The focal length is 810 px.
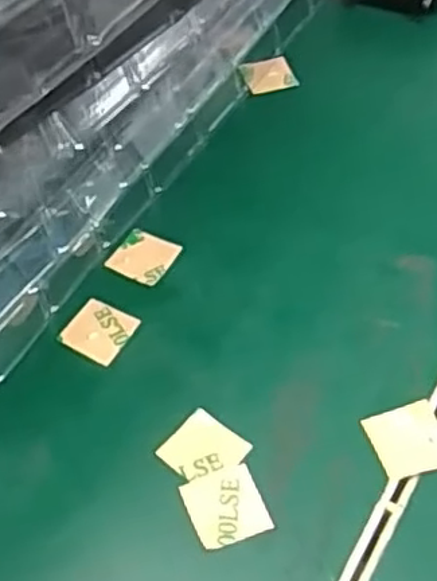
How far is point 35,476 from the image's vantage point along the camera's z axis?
0.17m

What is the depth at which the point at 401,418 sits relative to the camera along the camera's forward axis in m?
0.18

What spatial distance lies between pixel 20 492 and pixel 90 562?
0.02 m

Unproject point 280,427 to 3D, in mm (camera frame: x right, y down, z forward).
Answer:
(13, 30, 184)

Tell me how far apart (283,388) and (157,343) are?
32mm

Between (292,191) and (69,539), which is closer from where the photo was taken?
(69,539)

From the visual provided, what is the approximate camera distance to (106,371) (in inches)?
7.59

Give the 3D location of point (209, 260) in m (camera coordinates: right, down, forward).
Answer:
(-0.003, -0.008, 0.214)

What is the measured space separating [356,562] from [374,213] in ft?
0.33

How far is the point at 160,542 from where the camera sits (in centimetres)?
16.8

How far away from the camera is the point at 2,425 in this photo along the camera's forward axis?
18.4cm

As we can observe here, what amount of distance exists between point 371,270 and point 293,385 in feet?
0.14

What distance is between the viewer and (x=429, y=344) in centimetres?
19.9

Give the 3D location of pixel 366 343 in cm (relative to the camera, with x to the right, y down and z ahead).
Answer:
(3.5, 1.3, 19.9)

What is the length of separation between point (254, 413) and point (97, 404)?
3.6cm

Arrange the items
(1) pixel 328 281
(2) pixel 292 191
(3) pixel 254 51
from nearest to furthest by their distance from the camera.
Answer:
(1) pixel 328 281 → (2) pixel 292 191 → (3) pixel 254 51

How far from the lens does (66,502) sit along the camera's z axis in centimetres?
17.2

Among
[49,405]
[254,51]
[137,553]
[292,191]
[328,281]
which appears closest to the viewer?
[137,553]

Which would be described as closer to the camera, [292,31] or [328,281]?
[328,281]

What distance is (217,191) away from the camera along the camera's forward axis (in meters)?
0.23

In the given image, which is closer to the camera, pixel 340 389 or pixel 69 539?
pixel 69 539

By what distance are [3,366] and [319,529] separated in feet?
0.27

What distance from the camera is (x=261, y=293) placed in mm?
206
